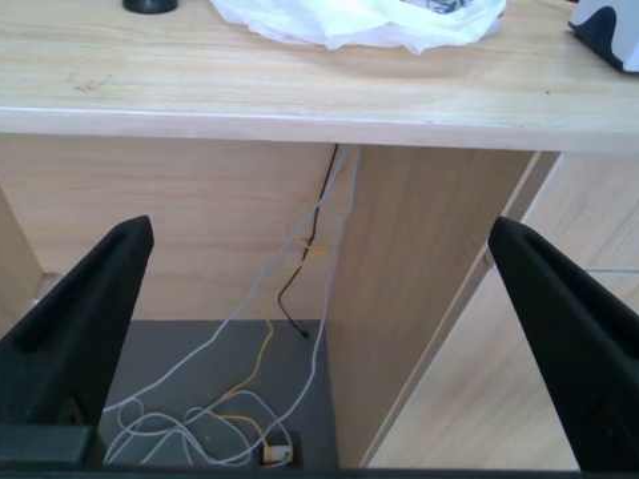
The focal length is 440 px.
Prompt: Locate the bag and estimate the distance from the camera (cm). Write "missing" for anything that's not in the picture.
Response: column 360, row 20, 35.1 cm

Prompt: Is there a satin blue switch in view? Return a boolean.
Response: False

